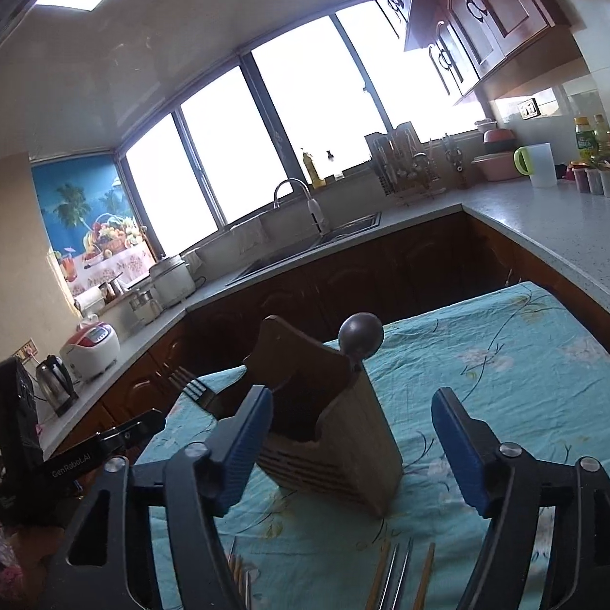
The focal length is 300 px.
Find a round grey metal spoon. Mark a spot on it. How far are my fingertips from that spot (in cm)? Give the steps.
Where the fingertips would meet: pixel (351, 394), depth ≈ 12.9 cm
Round grey metal spoon: pixel (361, 333), depth ≈ 21.8 cm
Forward = object depth - fingertip depth = 21.8 - 12.9 = 8.9 cm
Right of the fingertips ≈ 0.8 cm
Down from the fingertips ≈ -2.1 cm
Straight-line distance = √(forward² + right² + down²) = √(8.9² + 0.8² + (-2.1)²) = 9.2 cm
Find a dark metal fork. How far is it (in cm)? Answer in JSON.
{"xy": [193, 390], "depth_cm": 24.6}
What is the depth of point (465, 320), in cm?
44.4
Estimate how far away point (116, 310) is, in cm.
143.8
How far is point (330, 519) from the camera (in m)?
0.239
